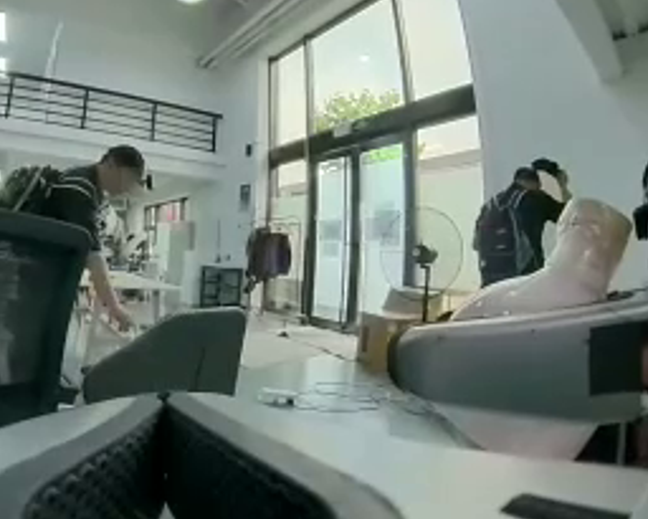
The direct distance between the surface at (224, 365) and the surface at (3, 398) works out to 51 cm.
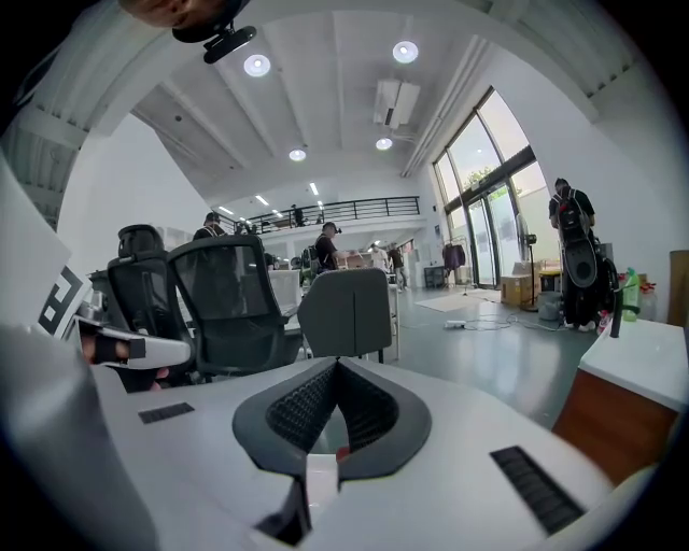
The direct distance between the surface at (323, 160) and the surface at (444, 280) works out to 540 cm.
